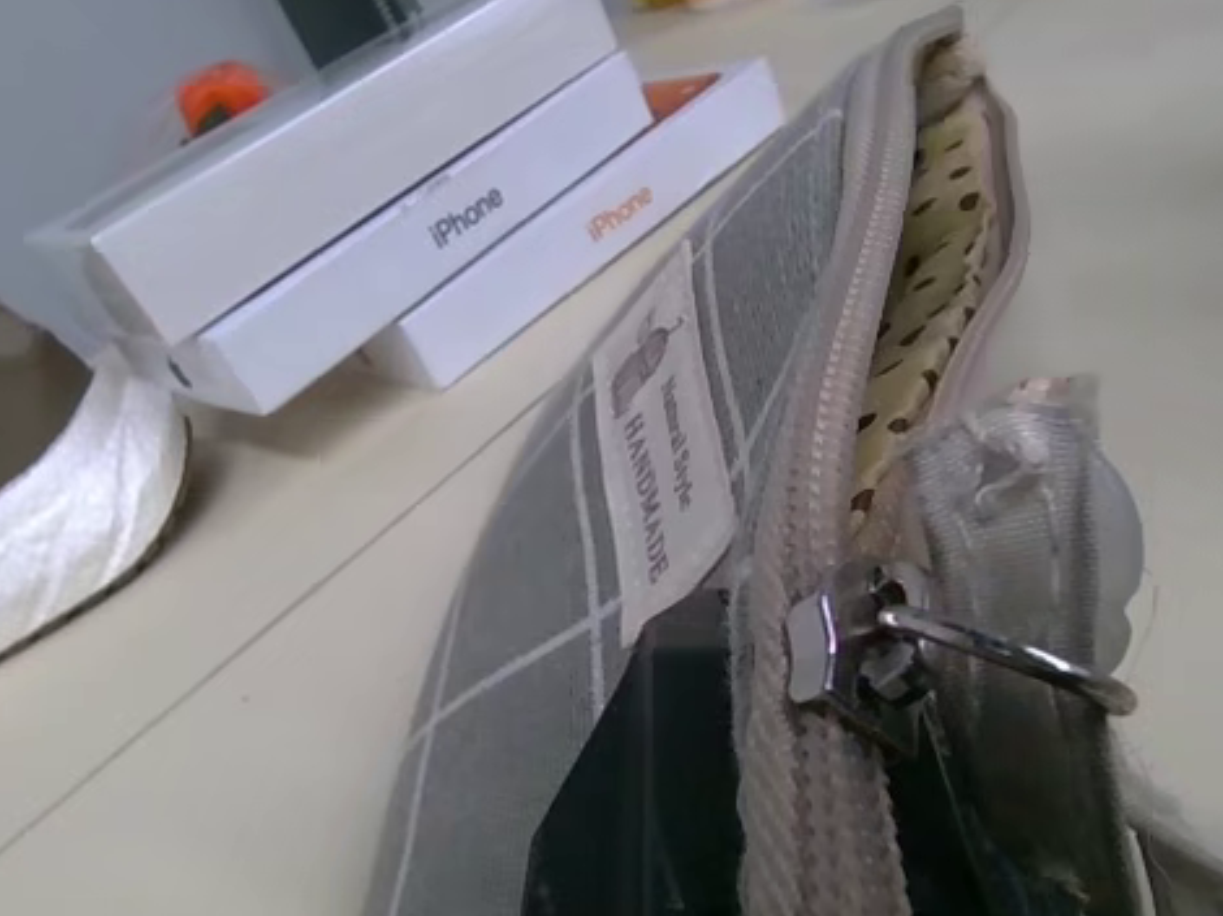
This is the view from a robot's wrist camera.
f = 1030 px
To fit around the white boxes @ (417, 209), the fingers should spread 25 millimetres.
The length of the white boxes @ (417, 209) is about 176 millimetres.
